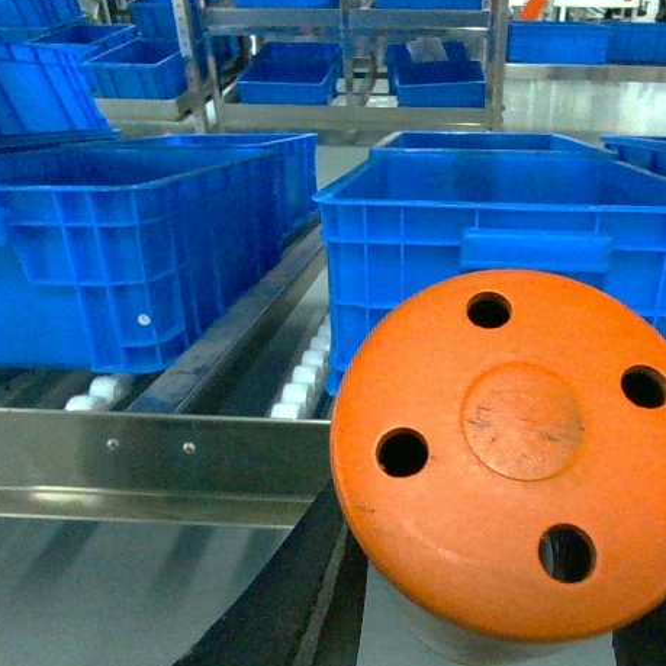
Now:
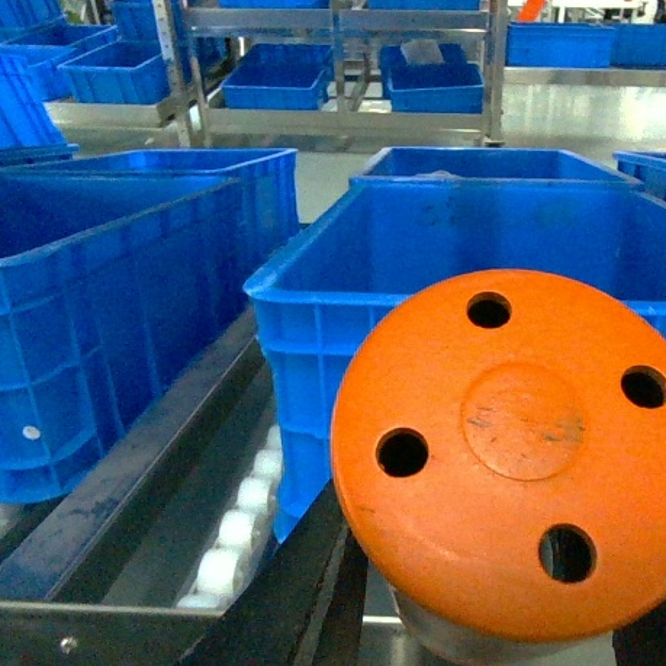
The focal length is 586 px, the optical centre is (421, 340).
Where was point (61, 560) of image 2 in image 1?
[179, 395]
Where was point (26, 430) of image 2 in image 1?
[140, 317]
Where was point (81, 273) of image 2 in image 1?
[177, 204]
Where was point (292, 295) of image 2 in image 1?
[347, 200]
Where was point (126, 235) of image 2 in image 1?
[204, 182]
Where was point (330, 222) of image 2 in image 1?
[361, 172]
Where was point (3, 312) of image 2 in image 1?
[133, 224]
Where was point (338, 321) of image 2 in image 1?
[378, 223]
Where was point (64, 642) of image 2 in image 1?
[185, 445]
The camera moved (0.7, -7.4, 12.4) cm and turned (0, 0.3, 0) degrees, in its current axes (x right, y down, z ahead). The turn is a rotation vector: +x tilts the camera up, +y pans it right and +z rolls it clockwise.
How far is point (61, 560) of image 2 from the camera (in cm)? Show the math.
Same point in image 1: (179, 395)
Lens distortion: small
Without the rotation = (179, 395) rotated by (0, -0.3, 0) degrees = (175, 395)
Parallax in y = 395 - 560 = -165 px
Pixels from centre = 395 - 340 = 55 px
Depth = (focal length * move down - pixels from centre * move ahead) / parallax = (586 * (-7.4) - 55 * 12.4) / (-165) = (-4336.4 - 682) / (-165) = -5018.4 / (-165) = 30.4 cm
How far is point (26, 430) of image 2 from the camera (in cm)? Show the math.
Same point in image 1: (140, 317)
Lens distortion: small
Without the rotation = (140, 317) rotated by (0, -0.3, 0) degrees = (136, 317)
Parallax in y = 317 - 430 = -113 px
Pixels from centre = 317 - 340 = -23 px
Depth = (focal length * move down - pixels from centre * move ahead) / parallax = (586 * (-7.4) - (-23) * 12.4) / (-113) = (-4336.4 - (-285.2)) / (-113) = -4051.2 / (-113) = 35.9 cm
